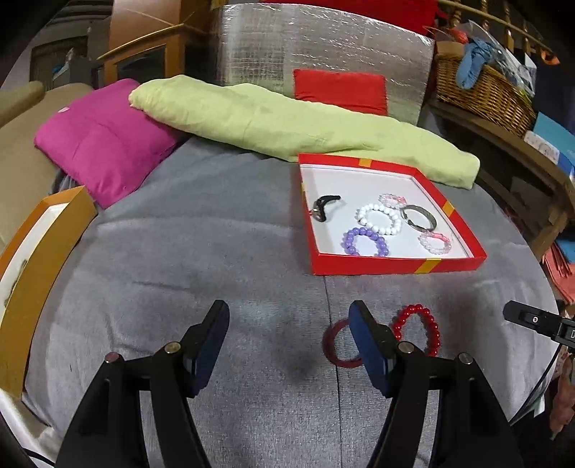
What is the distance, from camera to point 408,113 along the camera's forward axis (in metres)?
0.81

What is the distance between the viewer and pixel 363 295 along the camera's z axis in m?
0.21

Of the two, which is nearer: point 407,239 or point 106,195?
point 407,239

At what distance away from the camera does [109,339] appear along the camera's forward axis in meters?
0.15

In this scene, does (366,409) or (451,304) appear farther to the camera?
(451,304)

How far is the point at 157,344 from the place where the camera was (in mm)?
158

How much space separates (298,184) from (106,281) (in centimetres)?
32.4

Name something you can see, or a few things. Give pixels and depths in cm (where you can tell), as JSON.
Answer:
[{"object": "red bead bracelet", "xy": [419, 329]}, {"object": "wicker basket", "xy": [485, 90]}, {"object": "metal bangle", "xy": [418, 218]}, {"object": "black clip", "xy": [319, 208], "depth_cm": 29.3}, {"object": "pink cushion", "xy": [104, 140]}, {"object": "green pillow", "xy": [288, 126], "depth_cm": 38.9}]

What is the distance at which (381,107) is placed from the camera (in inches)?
29.54

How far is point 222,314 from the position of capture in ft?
0.34

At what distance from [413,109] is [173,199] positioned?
3.586 ft

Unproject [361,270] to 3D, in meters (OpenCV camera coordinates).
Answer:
(0.078, 0.024, 0.222)

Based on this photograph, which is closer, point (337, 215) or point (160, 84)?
point (337, 215)

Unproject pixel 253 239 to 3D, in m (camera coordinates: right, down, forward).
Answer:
(-0.040, -0.009, 0.260)

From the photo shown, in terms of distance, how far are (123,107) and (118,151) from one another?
134 mm

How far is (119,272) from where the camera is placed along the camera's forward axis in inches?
8.11

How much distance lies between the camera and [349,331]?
7.18 inches

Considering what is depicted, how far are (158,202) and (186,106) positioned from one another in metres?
0.21
